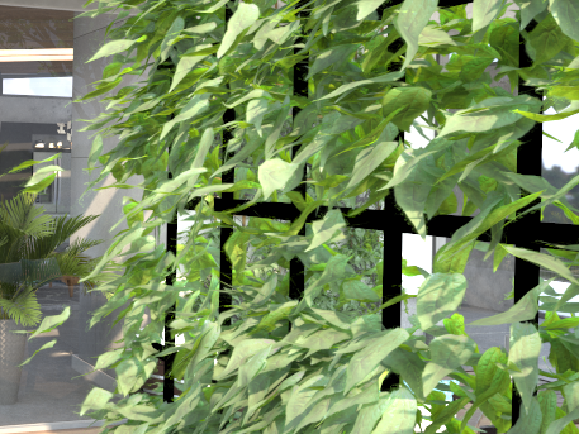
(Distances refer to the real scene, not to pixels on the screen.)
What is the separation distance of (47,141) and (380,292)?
5.81 m

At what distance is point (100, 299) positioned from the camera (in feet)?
22.9

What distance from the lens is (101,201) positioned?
696 cm

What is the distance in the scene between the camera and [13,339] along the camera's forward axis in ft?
22.2

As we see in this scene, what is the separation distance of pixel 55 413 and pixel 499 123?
6401 millimetres

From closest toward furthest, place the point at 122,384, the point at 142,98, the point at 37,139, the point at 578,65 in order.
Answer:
the point at 578,65, the point at 142,98, the point at 122,384, the point at 37,139

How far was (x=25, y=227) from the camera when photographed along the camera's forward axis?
22.2 feet

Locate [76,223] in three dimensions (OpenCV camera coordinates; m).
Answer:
(-1.31, 0.04, 6.90)

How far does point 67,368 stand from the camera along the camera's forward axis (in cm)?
691

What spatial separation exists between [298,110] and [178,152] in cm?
31

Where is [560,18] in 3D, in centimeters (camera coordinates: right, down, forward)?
(18, -13, 74)

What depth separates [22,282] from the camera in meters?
6.76

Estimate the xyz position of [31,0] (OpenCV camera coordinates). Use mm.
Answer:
(-1555, -1303, 6667)

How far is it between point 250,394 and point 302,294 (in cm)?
13

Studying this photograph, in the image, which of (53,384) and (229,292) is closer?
(229,292)

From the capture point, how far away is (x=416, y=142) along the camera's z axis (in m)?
7.93

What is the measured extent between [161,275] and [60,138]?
542 centimetres

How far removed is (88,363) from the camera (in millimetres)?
6971

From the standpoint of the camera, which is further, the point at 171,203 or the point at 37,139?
the point at 37,139

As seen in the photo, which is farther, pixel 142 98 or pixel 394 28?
pixel 142 98

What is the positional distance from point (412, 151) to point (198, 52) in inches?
16.4

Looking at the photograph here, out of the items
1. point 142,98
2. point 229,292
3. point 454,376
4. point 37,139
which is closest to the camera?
point 454,376

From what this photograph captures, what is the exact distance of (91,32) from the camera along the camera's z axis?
271 inches
